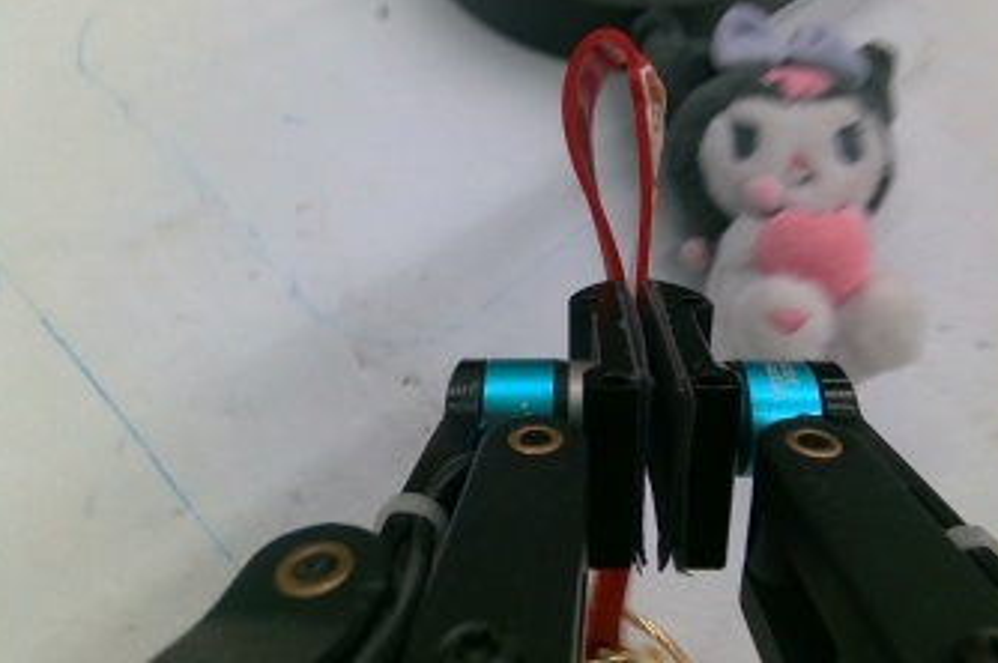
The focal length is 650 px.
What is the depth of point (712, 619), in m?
0.17
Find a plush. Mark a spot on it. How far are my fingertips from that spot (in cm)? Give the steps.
Where the fingertips would meet: at (626, 347), depth ~ 11.4 cm
Plush: at (778, 153), depth ~ 17.3 cm
Ahead = object depth - fingertip depth = 17.3 - 11.4 = 5.9 cm
Right of the fingertips ~ 4.6 cm
Down from the fingertips ~ -4.8 cm
Distance = sqrt(ahead**2 + right**2 + down**2) = sqrt(5.9**2 + 4.6**2 + (-4.8)**2) = 8.9 cm
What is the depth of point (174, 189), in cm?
19.6
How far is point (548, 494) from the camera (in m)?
0.06
